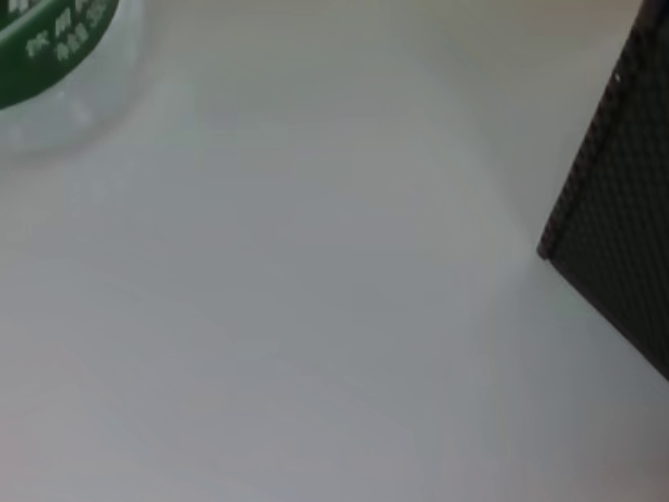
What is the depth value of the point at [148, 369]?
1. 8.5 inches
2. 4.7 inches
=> 1
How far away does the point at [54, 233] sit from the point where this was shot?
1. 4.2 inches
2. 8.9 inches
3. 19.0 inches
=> 2
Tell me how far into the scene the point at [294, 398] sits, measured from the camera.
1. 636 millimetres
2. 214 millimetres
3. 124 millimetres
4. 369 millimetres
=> 2
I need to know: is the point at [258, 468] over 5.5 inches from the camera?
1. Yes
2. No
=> 1
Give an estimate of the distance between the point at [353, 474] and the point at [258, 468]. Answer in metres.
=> 0.018 metres
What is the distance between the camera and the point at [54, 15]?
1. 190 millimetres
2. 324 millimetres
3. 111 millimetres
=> 1
